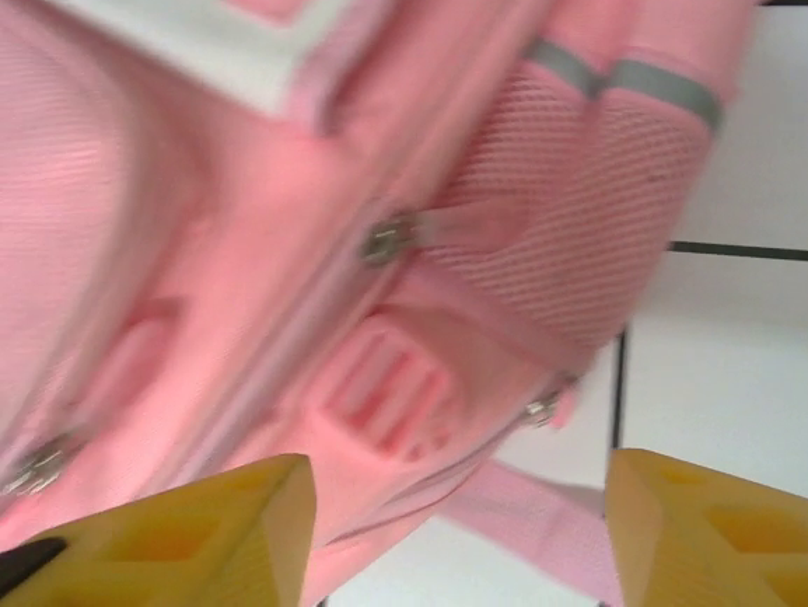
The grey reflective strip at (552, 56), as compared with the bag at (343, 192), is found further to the right in the image.
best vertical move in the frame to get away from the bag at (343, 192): down
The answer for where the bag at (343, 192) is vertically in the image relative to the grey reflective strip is down.
